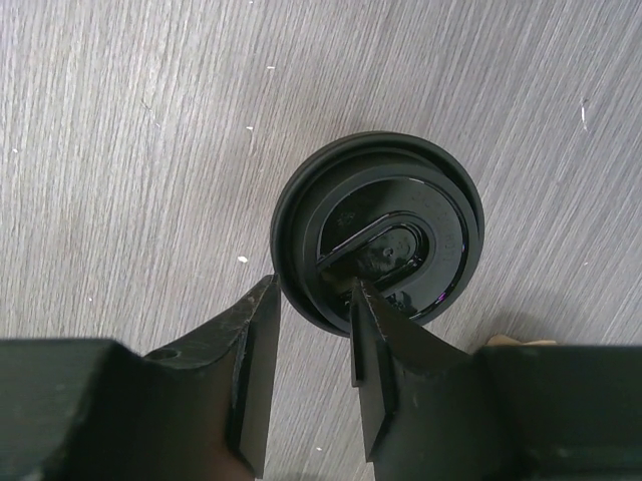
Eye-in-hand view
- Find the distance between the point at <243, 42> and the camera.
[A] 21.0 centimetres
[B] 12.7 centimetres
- [A]
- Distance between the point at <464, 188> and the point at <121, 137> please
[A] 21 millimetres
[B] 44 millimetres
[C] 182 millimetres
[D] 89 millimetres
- [C]
